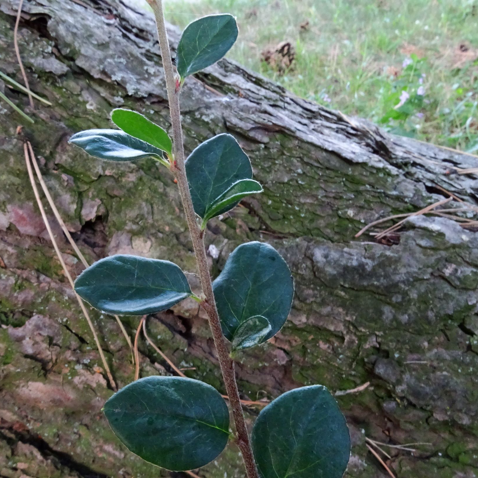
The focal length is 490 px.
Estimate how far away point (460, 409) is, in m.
0.172
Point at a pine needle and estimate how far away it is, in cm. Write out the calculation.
Pixel: (64, 264)
Opposite edges: (23, 143), (115, 389)
Size in pixels = √((115 − 23)² + (389 − 143)²) = 263 px
Real size ≈ 9.8 cm
Distance from the camera = focal length × real size ÷ size in pixels = 490 × 9.8 ÷ 263 = 18.3 cm
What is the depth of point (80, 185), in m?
0.191
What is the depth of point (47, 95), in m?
0.202
